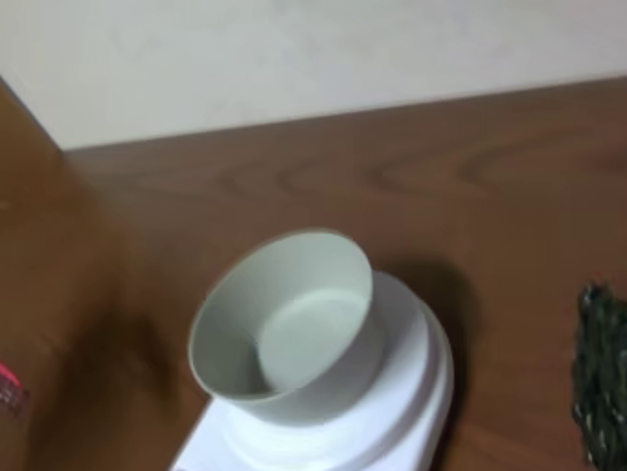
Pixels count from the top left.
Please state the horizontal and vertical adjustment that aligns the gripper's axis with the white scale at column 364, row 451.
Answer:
right 0.054 m, down 0.193 m
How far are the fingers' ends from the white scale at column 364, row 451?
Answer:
0.246 m
